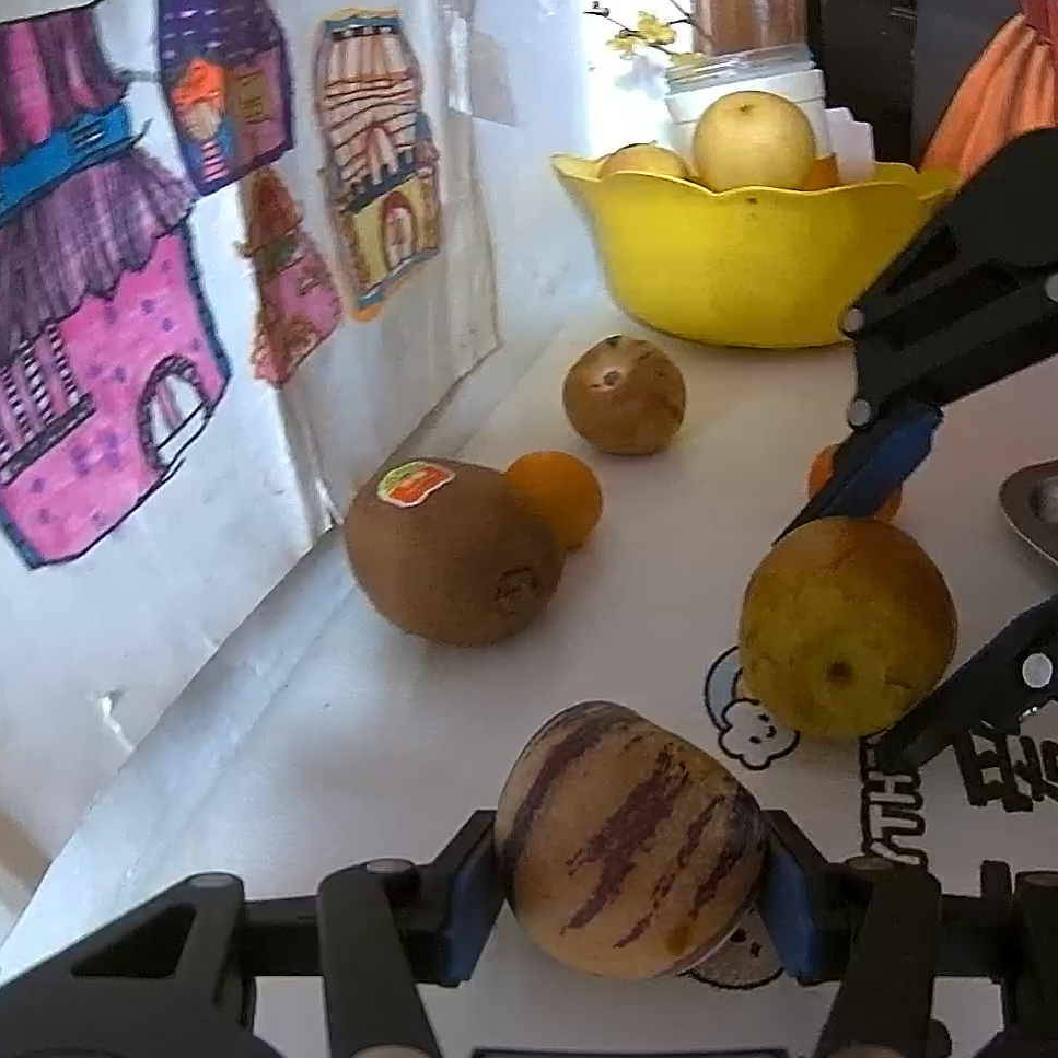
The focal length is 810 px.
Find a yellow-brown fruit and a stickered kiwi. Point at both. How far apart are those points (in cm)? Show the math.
Yellow-brown fruit: pixel (846, 626), depth: about 16.4 cm
Stickered kiwi: pixel (450, 550), depth: about 20.4 cm
Offset in the image plane: about 9.3 cm
Depth offset = 20.4 - 16.4 = 4.0 cm
Straight-line distance = sqrt(offset in the image plane^2 + depth offset^2) = sqrt(9.3^2 + 4.0^2) = 10.1 cm
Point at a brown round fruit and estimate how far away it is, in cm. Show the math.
Location: (624, 393)
Opposite edges: (583, 354), (671, 441)
Apparent size = sqrt((671 - 583)^2 + (441 - 354)^2) = 124 px
Physical size: about 4.9 cm
Distance = focal length * physical size / apparent size = 810 * 4.9 / 124 = 32.0 cm
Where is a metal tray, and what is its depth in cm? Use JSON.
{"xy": [1036, 500], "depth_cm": 27.0}
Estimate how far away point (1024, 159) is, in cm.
15.5
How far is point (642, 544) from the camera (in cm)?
26.8
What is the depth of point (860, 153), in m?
0.398
